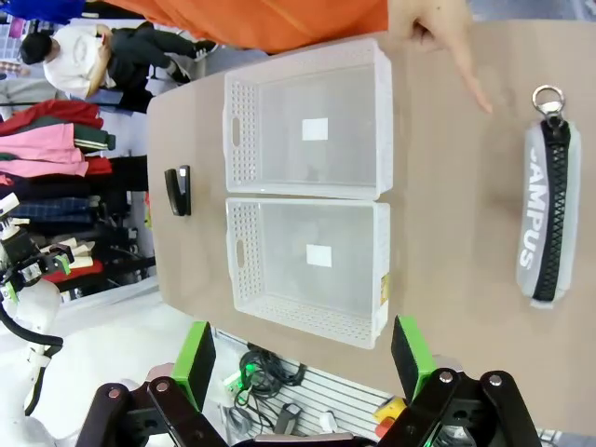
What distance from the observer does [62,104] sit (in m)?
1.383

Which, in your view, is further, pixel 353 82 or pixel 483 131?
pixel 353 82

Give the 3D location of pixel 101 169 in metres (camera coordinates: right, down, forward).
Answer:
(-1.068, -0.317, 1.576)

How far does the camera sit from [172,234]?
0.851m

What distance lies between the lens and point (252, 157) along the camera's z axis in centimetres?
61.2

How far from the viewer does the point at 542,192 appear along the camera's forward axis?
1.059 feet

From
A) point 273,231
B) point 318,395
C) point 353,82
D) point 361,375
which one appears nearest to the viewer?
point 353,82

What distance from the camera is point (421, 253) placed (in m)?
0.470

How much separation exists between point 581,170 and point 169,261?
929mm

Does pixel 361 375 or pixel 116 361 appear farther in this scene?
pixel 116 361

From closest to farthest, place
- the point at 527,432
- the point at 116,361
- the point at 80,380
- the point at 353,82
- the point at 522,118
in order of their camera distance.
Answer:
1. the point at 527,432
2. the point at 522,118
3. the point at 353,82
4. the point at 80,380
5. the point at 116,361

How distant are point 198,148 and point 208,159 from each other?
0.044 m

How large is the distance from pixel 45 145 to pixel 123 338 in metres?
1.166

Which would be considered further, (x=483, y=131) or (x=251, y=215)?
(x=251, y=215)

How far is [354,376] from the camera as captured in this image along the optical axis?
573 millimetres

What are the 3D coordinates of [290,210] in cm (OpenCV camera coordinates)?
(-1.8, -3.1, 60.0)

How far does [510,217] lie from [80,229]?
1.947 meters

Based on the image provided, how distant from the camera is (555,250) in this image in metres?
0.281

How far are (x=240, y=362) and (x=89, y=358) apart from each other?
4.134ft

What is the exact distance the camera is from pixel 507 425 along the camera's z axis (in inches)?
2.77

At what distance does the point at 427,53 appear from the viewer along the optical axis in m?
0.409

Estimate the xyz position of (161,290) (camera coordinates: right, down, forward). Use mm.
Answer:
(-419, 187, 950)

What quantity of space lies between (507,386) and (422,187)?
0.399m
